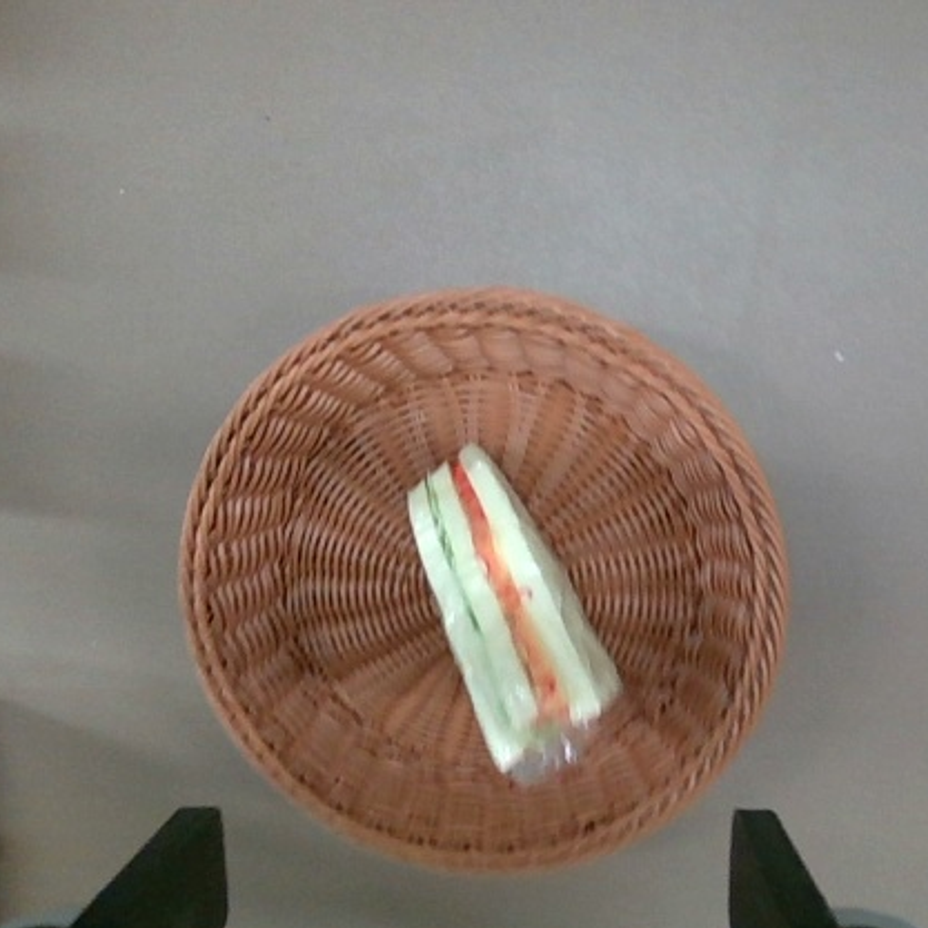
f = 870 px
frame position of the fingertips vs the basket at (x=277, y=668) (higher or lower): lower
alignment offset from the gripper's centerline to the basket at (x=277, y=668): 13.1 cm left and 6.2 cm down
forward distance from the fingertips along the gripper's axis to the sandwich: 21.2 cm
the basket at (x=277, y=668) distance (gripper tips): 32.3 cm
